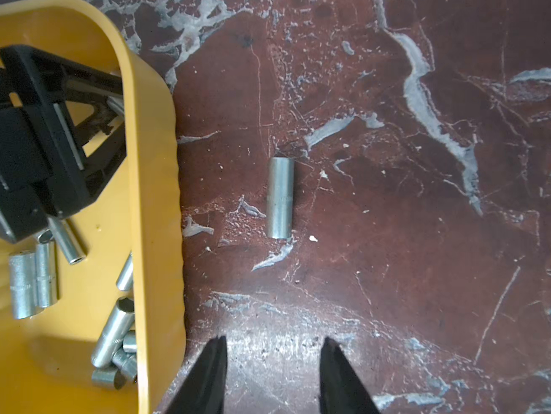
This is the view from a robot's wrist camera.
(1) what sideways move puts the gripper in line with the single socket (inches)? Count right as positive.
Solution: 0.2
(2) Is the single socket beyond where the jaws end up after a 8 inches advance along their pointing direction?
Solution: no
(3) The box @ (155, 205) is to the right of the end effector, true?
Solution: no
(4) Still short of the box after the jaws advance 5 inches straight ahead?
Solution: no
